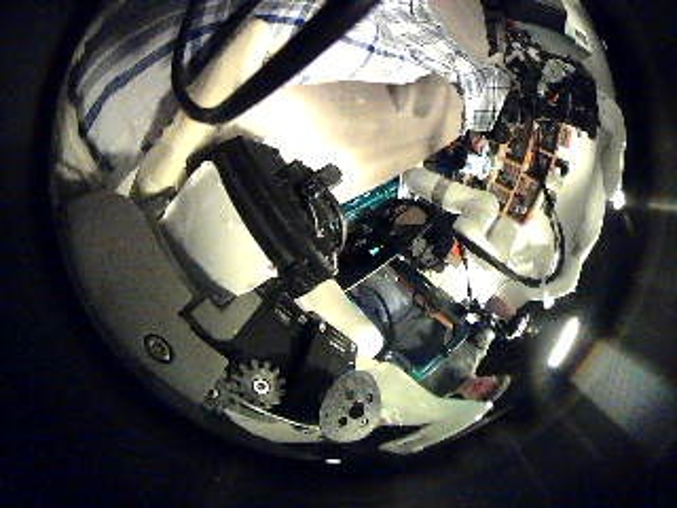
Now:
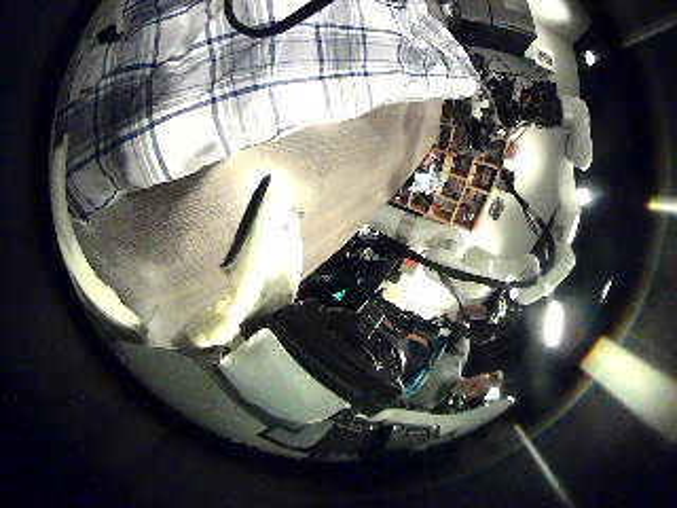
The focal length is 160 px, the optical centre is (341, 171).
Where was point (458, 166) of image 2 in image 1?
[513, 151]
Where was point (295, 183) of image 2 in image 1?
[335, 116]
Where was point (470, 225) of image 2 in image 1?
[521, 218]
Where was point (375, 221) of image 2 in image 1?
[414, 183]
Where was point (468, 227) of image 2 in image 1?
[519, 220]
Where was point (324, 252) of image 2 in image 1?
[359, 185]
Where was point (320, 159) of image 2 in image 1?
[353, 103]
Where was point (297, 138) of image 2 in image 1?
[336, 87]
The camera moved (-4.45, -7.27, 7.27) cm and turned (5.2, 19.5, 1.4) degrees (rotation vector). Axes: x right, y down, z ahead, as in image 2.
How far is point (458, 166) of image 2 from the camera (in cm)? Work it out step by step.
Match in image 1: (513, 151)
Lens distortion: too large to triangulate
Depth ≈ 206.9 cm
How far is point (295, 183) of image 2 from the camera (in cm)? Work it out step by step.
Match in image 1: (335, 116)
Lens distortion: small
Without the rotation = (335, 116) rotated by (-5.2, -19.5, -1.4) degrees = (277, 129)
Parallax in y = 129 − 183 = -54 px
Pixels from centre = 129 − 171 = -42 px
Depth = (focal length × move down − pixels from centre × move ahead) / parallax = (160 × (-7.27) − (-42) × 7.27) / (-54) = (-1163.2 − (-305.34)) / (-54) = -857.86 / (-54) = 15.9 cm
